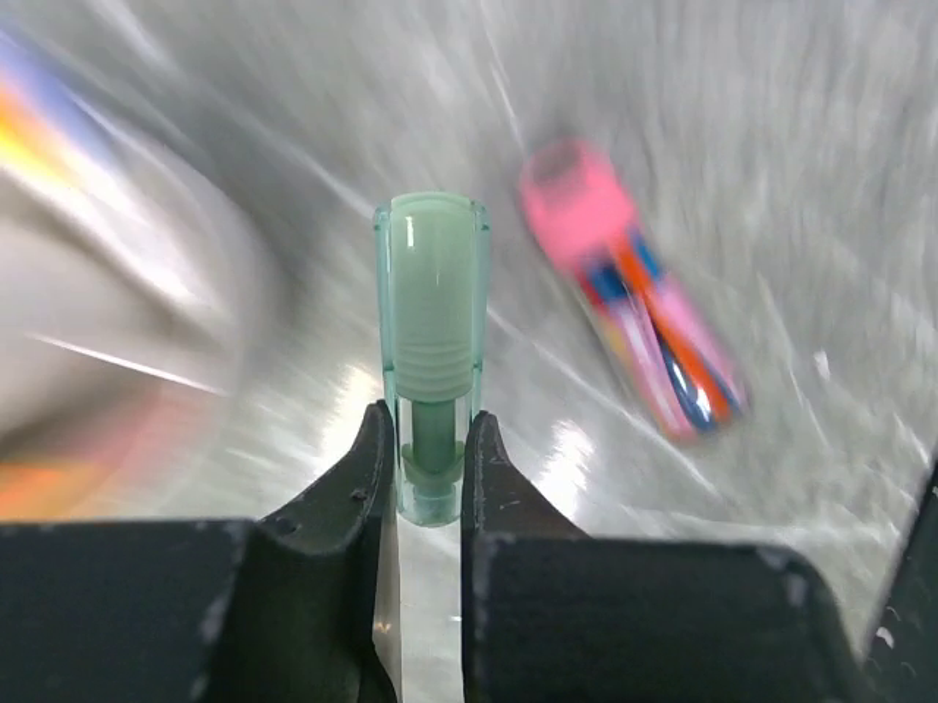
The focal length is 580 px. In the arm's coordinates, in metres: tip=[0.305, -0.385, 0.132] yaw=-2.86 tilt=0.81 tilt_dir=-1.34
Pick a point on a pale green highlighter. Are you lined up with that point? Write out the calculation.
Pale green highlighter: pixel (431, 235)
Going straight down, the gripper lands at: (442, 373)
Error right in the image ~ -0.003 m
Error up in the image ~ 0.046 m
Image right, in the arm's axes = (cos(yaw), sin(yaw)) = (cos(-2.86), sin(-2.86)) = (-0.961, -0.278)
Image up, in the arm's axes = (-sin(yaw), cos(yaw)) = (0.278, -0.961)
Move = error right * image right + error up * image up = -0.003 * (-0.961, -0.278) + 0.046 * (0.278, -0.961) = (0.016, -0.043) m
New position = tip + move = (0.305, -0.385) + (0.016, -0.043) = (0.321, -0.428) m
Distance to move = sqrt(0.016**2 + (-0.043)**2) = 0.046 m
Lined up (within 0.02 m)? 0.046 >= 0.02, so no
